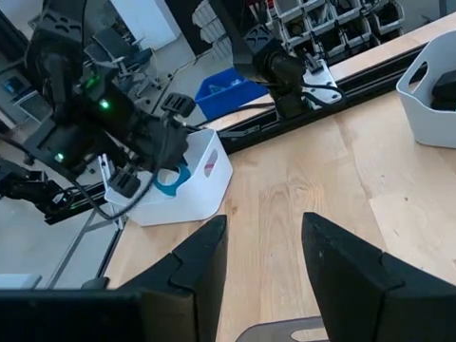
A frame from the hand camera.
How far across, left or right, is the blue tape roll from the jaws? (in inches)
left by 4.5 in
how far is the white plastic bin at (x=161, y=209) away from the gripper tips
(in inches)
15.8 in
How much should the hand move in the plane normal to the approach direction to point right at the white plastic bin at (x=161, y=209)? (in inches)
left by 4.9 in; down by 6.6 in
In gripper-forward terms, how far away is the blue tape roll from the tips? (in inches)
13.9 in
